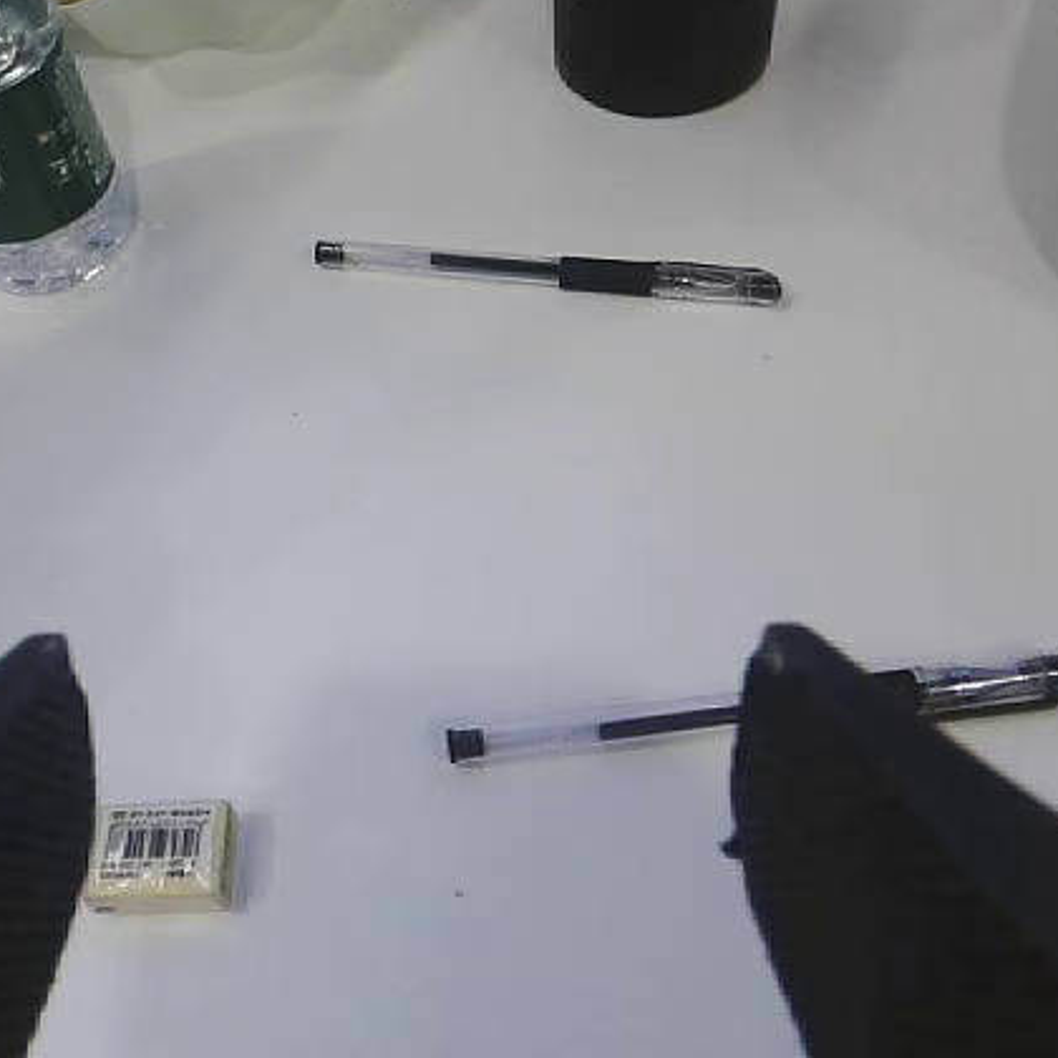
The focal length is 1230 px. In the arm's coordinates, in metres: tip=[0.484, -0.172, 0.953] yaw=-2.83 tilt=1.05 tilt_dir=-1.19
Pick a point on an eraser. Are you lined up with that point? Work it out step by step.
Eraser: pixel (159, 847)
Where the gripper would land if lowered straight down: (500, 1006)
Gap right in the image ≈ -0.076 m
Gap up in the image ≈ 0.034 m
Image right, in the arm's axes = (cos(yaw), sin(yaw)) = (cos(-2.83), sin(-2.83)) = (-0.952, -0.307)
Image up, in the arm's axes = (-sin(yaw), cos(yaw)) = (0.307, -0.952)
Move = gap right × image right + gap up × image up = -0.076 × (-0.952, -0.307) + 0.034 × (0.307, -0.952) = (0.083, -0.009) m
Target = tip + move = (0.484, -0.172) + (0.083, -0.009) = (0.567, -0.181) m
Length of the move = √(0.083² + (-0.009)²) = 0.083 m
Lined up (within 0.02 m)? 0.083 ≥ 0.02, so no
